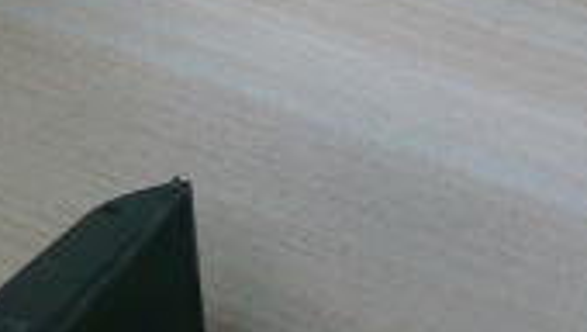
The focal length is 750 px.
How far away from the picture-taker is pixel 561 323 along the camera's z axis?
0.325ft

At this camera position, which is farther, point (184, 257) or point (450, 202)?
point (450, 202)

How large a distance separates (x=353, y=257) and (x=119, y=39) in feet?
0.19

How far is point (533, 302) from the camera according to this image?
0.332ft

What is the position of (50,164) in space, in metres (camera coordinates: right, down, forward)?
(-0.037, 0.000, 0.125)

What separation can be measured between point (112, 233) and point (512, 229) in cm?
5.7

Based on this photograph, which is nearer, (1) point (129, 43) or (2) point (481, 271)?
(2) point (481, 271)

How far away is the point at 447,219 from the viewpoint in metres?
0.11

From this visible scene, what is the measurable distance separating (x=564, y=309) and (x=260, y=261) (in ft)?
0.14

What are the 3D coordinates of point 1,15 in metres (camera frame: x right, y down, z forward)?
(-0.050, -0.026, 0.142)

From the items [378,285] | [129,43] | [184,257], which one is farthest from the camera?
[129,43]

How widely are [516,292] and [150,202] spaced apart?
51 millimetres

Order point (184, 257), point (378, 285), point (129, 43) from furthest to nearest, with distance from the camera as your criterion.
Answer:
point (129, 43) → point (378, 285) → point (184, 257)

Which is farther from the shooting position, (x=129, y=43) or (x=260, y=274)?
(x=129, y=43)

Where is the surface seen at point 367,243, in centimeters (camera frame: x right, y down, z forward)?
(1.1, 1.1, 11.0)

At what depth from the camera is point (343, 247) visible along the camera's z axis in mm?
110

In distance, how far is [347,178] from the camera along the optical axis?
11.5 centimetres

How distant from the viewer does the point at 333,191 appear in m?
0.12

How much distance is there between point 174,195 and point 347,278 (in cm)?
3.2

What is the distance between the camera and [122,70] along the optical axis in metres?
0.13

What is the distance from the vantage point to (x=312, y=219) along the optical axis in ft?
0.37

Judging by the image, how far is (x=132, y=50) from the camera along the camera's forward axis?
0.13 metres
